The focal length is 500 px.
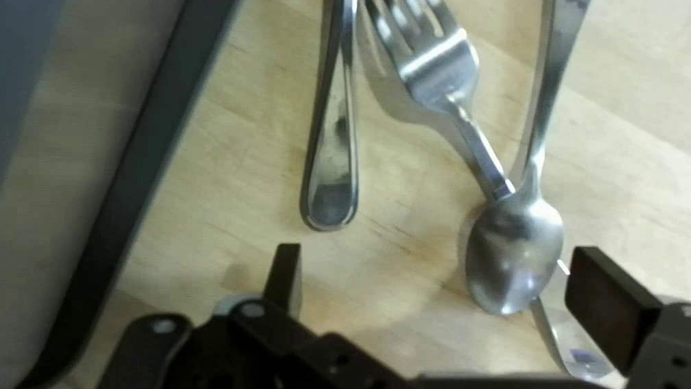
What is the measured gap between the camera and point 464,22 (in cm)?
19.1

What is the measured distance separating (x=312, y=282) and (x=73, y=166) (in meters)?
0.113

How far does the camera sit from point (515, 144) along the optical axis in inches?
7.81

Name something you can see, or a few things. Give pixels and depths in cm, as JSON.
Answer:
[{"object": "fork", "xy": [443, 67], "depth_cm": 18.8}, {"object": "spoon", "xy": [515, 252], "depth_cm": 20.1}]

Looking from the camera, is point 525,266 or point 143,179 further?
point 525,266

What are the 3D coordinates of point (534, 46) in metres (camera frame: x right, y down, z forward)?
(0.071, -0.055, 0.191)

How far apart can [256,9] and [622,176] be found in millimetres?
157

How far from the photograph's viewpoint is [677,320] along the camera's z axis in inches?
4.42

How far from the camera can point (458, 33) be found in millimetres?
188

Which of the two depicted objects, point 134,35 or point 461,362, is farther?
point 461,362

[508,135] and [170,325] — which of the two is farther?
[508,135]

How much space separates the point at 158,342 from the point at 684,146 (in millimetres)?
200

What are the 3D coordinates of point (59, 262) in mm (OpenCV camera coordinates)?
(-85, 20, 147)

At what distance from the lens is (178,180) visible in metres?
0.208

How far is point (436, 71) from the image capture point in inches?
7.41

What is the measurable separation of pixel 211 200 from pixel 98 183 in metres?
0.066

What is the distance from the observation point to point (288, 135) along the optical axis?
202 millimetres

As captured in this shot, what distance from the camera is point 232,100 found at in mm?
201
